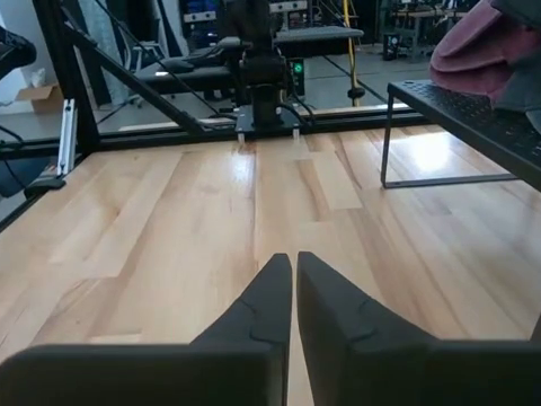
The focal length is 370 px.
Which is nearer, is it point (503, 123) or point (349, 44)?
point (503, 123)

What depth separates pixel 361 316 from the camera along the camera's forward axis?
6.8cm

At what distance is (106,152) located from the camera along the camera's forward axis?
718 mm

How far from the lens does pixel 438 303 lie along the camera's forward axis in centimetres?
30.3

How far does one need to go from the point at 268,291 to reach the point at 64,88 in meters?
0.741

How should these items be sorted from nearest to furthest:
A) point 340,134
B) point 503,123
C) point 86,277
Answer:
point 503,123 → point 86,277 → point 340,134

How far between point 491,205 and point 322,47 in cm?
87.0

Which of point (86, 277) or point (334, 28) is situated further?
point (334, 28)

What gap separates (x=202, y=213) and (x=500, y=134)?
33.2cm

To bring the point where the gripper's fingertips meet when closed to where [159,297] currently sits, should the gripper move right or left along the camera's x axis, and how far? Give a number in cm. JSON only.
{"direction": "left", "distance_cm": 11.0}

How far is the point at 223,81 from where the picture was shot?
46.49 inches

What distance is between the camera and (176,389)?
35 mm

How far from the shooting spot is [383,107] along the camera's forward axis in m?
0.813

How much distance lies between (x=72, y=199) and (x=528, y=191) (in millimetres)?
623

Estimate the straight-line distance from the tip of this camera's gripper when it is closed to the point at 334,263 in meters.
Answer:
0.260

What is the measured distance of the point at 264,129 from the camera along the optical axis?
2.319 ft

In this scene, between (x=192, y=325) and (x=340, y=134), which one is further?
(x=340, y=134)

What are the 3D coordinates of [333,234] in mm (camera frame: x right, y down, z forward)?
(69, 34, 406)

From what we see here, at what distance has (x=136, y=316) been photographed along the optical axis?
0.312 metres

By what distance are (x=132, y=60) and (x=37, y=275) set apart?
5365 mm

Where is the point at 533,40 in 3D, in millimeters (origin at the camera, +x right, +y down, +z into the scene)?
(189, -117, 265)

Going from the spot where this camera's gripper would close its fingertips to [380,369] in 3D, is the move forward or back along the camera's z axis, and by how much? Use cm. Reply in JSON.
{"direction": "back", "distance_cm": 5.8}

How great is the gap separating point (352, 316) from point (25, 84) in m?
6.202

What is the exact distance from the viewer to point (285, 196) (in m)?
0.493

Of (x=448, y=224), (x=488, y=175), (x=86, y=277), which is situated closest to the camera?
(x=86, y=277)

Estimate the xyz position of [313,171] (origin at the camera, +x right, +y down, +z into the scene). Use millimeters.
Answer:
(66, -47, 560)

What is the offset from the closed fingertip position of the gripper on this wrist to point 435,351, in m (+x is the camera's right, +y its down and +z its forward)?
(0.011, -0.003, -0.070)
